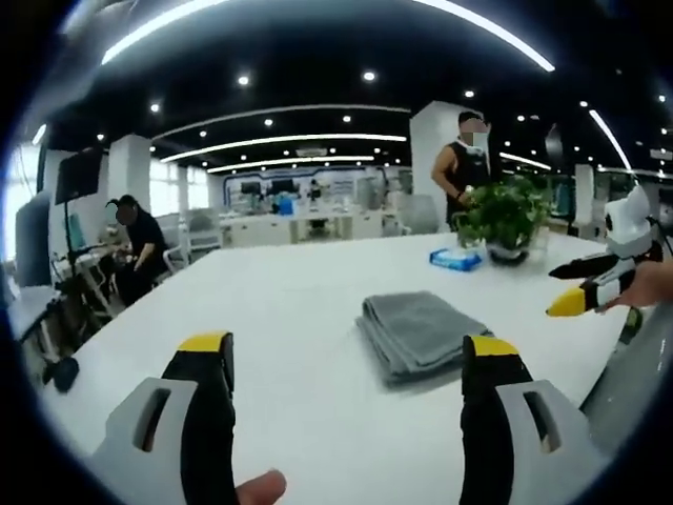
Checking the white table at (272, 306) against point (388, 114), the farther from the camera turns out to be point (388, 114).
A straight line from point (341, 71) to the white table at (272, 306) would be 11 feet long.
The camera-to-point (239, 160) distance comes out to 18 feet.
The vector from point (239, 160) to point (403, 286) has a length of 20 feet.
